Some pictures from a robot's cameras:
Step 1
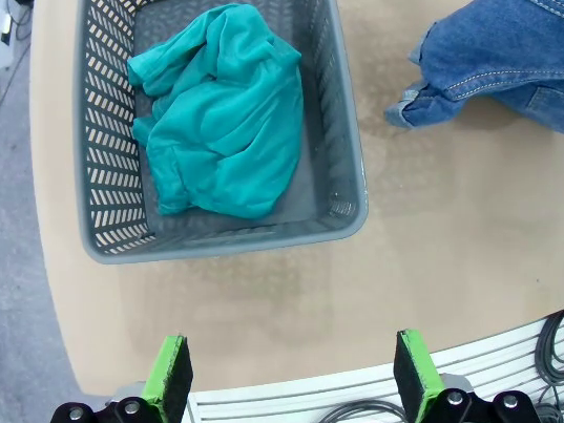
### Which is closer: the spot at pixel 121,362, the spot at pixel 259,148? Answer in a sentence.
Measured from the camera, the closer of the spot at pixel 121,362 and the spot at pixel 259,148 is the spot at pixel 259,148.

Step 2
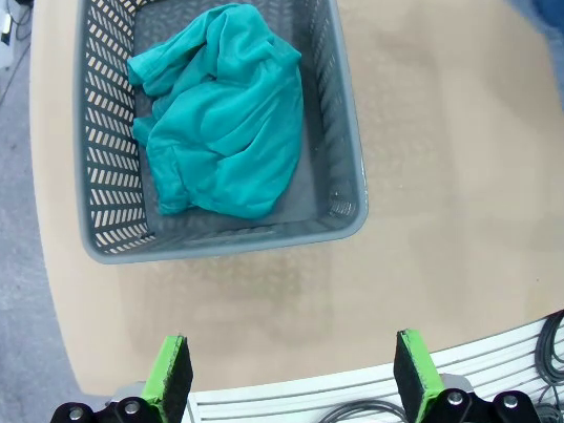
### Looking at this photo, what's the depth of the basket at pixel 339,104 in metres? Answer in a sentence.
The distance between the lens and the basket at pixel 339,104 is 0.296 meters.

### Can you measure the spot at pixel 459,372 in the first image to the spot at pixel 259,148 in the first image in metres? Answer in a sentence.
Going straight from the spot at pixel 459,372 in the first image to the spot at pixel 259,148 in the first image covers 0.494 meters.

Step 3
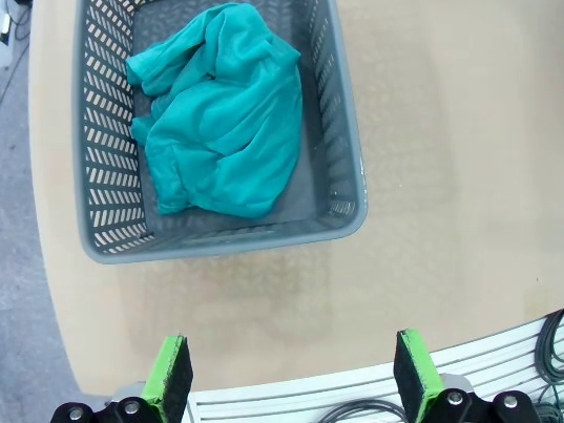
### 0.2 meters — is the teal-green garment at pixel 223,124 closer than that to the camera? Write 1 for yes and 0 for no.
0

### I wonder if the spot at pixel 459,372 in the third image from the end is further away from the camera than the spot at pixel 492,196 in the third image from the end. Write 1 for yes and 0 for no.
1

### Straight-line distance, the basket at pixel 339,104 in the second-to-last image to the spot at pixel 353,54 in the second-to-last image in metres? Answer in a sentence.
The 3D distance between the basket at pixel 339,104 in the second-to-last image and the spot at pixel 353,54 in the second-to-last image comes to 0.140 meters.

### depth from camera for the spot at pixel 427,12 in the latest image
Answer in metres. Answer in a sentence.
The image puts the spot at pixel 427,12 in the latest image at a depth of 0.395 meters.

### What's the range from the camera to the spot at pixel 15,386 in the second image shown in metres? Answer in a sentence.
Measured from the camera, the spot at pixel 15,386 in the second image shown is 1.283 meters away.

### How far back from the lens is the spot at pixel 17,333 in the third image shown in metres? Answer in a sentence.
The spot at pixel 17,333 in the third image shown lies at roughly 1.280 meters from the camera.

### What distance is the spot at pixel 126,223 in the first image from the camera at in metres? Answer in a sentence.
From where the picture was taken, the spot at pixel 126,223 in the first image is about 0.349 meters away.

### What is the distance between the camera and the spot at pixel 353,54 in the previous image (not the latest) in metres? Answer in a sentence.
The image puts the spot at pixel 353,54 in the previous image (not the latest) at a depth of 0.397 meters.

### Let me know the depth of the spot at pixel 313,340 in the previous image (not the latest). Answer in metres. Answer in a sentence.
The image puts the spot at pixel 313,340 in the previous image (not the latest) at a depth of 0.400 meters.

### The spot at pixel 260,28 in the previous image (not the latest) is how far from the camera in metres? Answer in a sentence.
The estimated depth of the spot at pixel 260,28 in the previous image (not the latest) from the camera is 0.290 meters.

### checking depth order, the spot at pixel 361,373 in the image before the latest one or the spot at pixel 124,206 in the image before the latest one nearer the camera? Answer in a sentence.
Comparing how far the spot at pixel 361,373 in the image before the latest one and the spot at pixel 124,206 in the image before the latest one are from the camera, the nearer is the spot at pixel 124,206 in the image before the latest one.

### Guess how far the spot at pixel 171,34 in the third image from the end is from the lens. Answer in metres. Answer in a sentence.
The depth of the spot at pixel 171,34 in the third image from the end is 0.393 meters.

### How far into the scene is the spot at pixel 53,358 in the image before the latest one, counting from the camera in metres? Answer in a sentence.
The spot at pixel 53,358 in the image before the latest one sits 1.281 meters from the camera.

